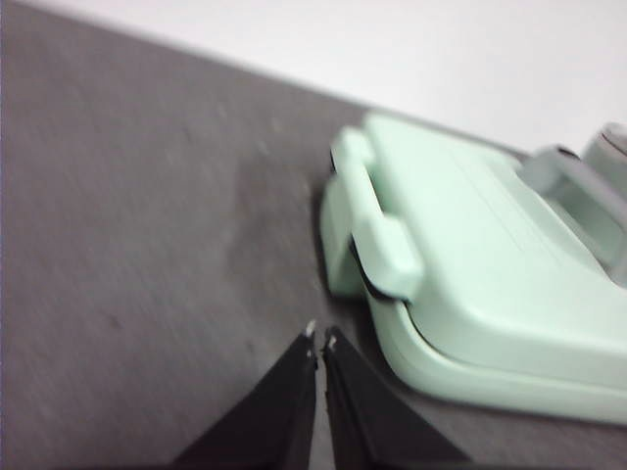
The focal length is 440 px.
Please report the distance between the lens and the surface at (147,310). Close to 0.251 meters.
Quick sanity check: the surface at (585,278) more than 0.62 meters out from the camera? no
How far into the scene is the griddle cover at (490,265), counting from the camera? That's 0.246 meters.
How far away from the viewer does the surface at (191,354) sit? Roughly 0.238 meters from the viewpoint.
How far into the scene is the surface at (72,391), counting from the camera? That's 0.202 meters.
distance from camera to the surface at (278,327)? The depth is 0.275 meters.
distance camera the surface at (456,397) The depth is 0.247 meters.
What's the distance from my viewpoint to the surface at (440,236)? 0.254 meters, roughly.
